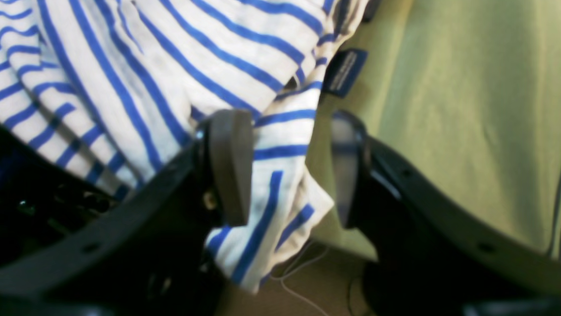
Where in the image do you see a dark tag, and how far from the camera (in inches)? (Use None if it's out of view.) x=345, y=72, 7 inches
